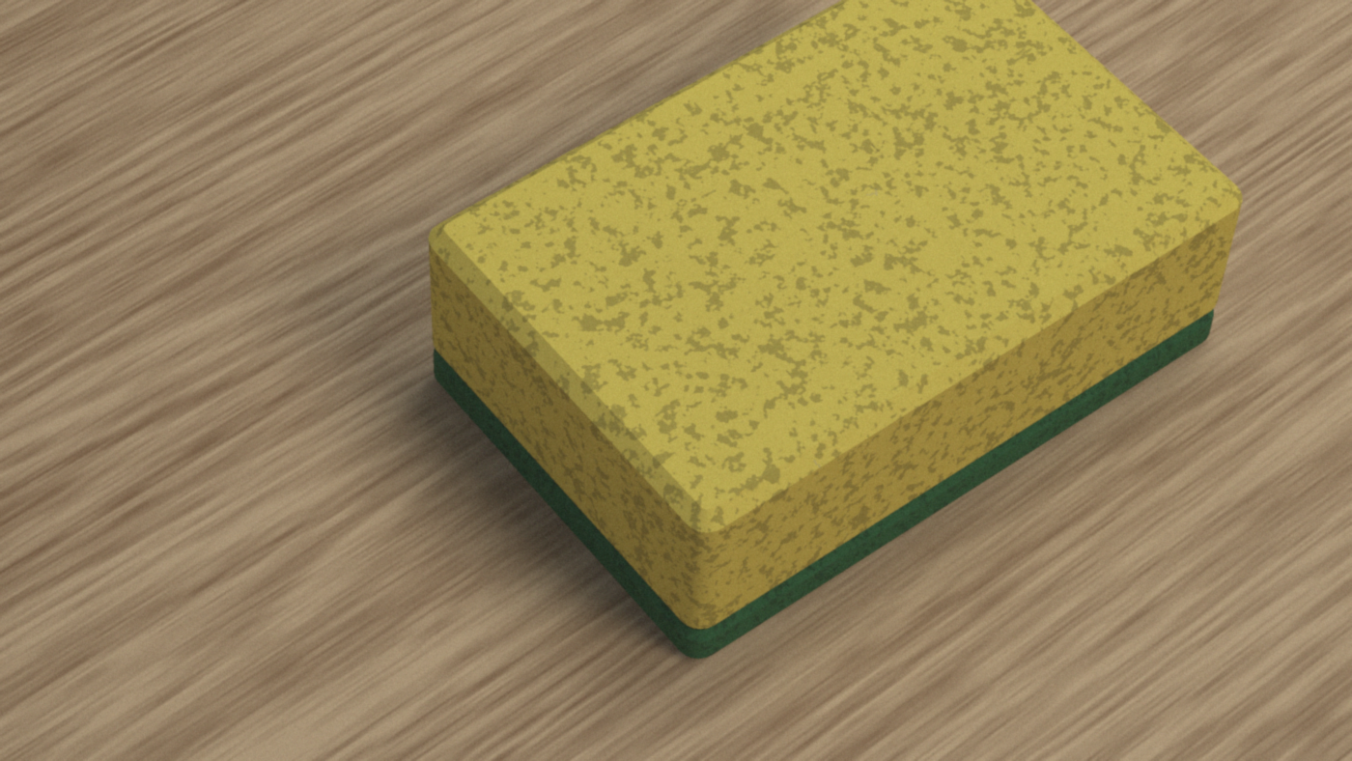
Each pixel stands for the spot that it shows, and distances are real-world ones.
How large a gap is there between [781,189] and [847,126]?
0.014 meters

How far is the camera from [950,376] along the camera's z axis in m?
0.437

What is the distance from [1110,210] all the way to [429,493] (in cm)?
9.6

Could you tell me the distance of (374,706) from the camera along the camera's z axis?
440 millimetres

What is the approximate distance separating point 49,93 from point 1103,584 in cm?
16.7

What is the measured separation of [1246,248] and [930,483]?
68 millimetres

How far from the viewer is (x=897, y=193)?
45.3cm

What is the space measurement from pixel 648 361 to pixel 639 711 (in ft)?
0.146

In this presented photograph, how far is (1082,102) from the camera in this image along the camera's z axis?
464mm

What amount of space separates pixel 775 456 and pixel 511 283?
1.66 inches

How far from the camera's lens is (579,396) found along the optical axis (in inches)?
17.06

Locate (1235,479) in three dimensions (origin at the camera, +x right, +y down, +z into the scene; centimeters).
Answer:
(7.5, 1.3, 46.6)

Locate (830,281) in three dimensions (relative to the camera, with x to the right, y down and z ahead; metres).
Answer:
(0.020, -0.013, 0.444)

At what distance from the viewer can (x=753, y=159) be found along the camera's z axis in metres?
0.456

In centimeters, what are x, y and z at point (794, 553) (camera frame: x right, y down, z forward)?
(1.5, 2.2, 44.1)

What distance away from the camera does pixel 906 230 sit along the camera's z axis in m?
0.449

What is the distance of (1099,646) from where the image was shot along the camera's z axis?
1.474 feet

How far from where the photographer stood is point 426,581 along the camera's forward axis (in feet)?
1.483
